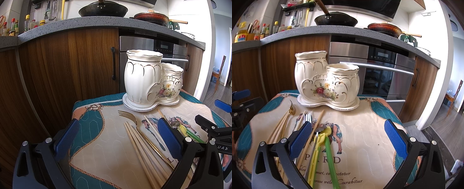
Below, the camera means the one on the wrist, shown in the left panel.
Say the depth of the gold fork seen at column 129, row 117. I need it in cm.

24.1 centimetres

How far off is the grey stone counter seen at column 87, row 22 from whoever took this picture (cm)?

28.1 centimetres

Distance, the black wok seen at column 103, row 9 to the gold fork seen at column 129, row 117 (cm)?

60.5 centimetres

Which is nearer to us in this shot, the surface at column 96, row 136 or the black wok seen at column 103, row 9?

the surface at column 96, row 136

